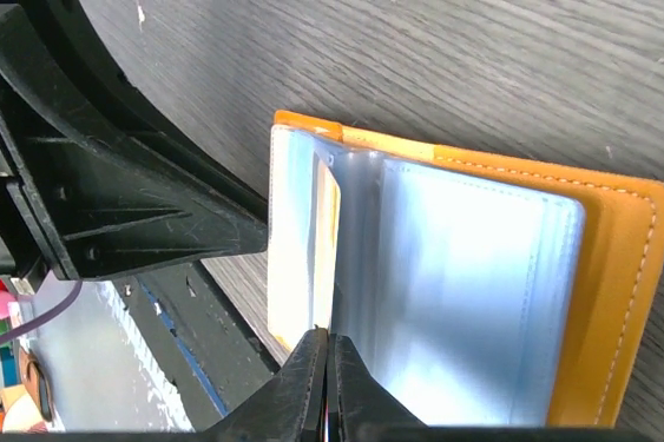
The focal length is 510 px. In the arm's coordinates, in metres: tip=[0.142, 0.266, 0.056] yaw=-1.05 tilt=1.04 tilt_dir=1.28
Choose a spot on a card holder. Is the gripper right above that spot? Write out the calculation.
Card holder: pixel (632, 205)
Going straight down, the gripper lands at: (395, 324)
Offset right in the image ≈ 0.066 m
Offset up in the image ≈ 0.042 m
Image right, in the arm's axes = (cos(yaw), sin(yaw)) = (cos(-1.05), sin(-1.05)) = (0.498, -0.867)
Image up, in the arm's axes = (-sin(yaw), cos(yaw)) = (0.867, 0.498)
Move = offset right × image right + offset up × image up = 0.066 × (0.498, -0.867) + 0.042 × (0.867, 0.498) = (0.069, -0.036) m
Goal = tip + move = (0.142, 0.266) + (0.069, -0.036) = (0.211, 0.230) m
Length of the move = √(0.069² + (-0.036)²) = 0.078 m
Lined up (within 0.02 m)? 0.078 ≥ 0.02, so no
